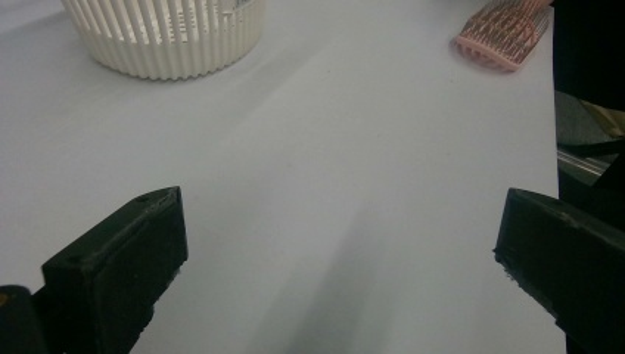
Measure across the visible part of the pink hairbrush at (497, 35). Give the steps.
Actual size: about 8.6 cm
Edge pixels: (457, 35), (541, 35)
Size in the image = 541 - 457 = 84 px
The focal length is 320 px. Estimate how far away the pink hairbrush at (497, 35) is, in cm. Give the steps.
Distance = focal length * actual size / size in the image = 320 * 8.6 / 84 = 32.8 cm
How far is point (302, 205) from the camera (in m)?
0.188
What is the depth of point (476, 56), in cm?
32.1
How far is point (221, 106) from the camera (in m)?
0.229
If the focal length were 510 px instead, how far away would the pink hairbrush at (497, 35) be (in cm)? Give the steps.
Distance = focal length * actual size / size in the image = 510 * 8.6 / 84 = 52.2 cm
